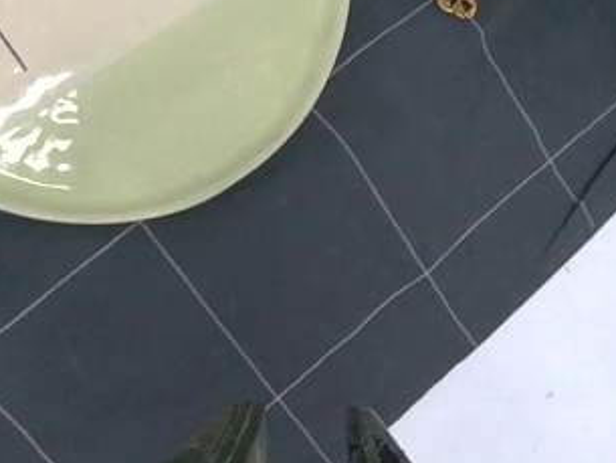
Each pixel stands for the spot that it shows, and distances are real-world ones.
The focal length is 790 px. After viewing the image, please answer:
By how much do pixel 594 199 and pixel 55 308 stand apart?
10.20 inches

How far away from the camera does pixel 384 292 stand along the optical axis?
353 mm

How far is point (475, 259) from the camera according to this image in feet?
1.211

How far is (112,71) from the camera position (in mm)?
312

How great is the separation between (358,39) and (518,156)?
94 mm

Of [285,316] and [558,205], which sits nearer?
[285,316]

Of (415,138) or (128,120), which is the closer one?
(128,120)

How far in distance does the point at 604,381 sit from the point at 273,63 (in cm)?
22.9

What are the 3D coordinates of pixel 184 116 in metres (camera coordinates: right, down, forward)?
(-0.048, -0.044, 0.320)

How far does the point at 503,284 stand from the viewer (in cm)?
37.5

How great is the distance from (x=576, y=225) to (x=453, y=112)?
0.284 ft

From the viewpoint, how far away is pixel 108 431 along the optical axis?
312mm

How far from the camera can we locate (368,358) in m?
0.351

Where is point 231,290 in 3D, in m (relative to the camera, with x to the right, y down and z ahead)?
(-0.032, 0.025, 0.331)

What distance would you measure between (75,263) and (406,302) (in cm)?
14.4

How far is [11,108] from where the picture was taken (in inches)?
11.78

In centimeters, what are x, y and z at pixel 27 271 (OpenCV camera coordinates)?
(-10.7, 1.6, 30.4)

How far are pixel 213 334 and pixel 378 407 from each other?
0.084 metres

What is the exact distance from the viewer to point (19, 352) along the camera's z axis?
0.992 feet

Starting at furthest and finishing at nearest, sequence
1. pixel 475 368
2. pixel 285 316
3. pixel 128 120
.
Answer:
pixel 475 368 > pixel 285 316 > pixel 128 120

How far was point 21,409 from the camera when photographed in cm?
30.2

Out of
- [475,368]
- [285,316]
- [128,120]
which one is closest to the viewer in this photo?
[128,120]

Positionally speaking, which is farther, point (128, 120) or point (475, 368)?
point (475, 368)
